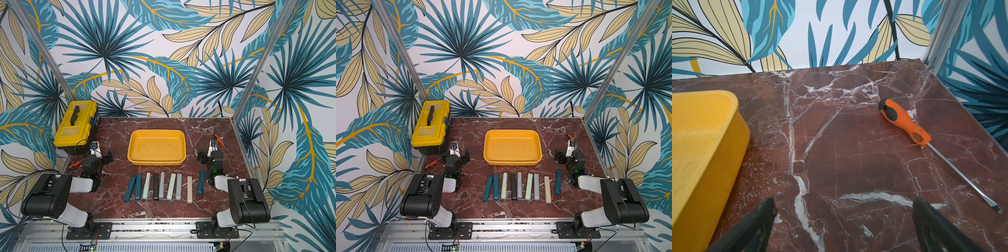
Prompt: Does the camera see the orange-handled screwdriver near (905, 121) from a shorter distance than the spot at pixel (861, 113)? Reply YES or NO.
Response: YES

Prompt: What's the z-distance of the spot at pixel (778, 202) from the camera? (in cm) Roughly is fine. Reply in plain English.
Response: Approximately 19cm.

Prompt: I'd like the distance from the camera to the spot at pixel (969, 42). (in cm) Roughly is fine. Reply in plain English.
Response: Roughly 32cm from the viewpoint.

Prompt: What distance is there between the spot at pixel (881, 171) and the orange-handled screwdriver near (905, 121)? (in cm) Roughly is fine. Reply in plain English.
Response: Roughly 9cm in a straight line.

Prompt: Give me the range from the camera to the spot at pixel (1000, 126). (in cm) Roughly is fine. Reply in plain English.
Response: It's roughly 27cm from the lens.

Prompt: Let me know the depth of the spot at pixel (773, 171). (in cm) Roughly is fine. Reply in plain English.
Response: Close to 21cm.

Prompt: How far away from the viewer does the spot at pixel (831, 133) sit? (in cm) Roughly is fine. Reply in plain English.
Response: Estimated at 25cm.

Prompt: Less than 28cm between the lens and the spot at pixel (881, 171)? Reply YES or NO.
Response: YES

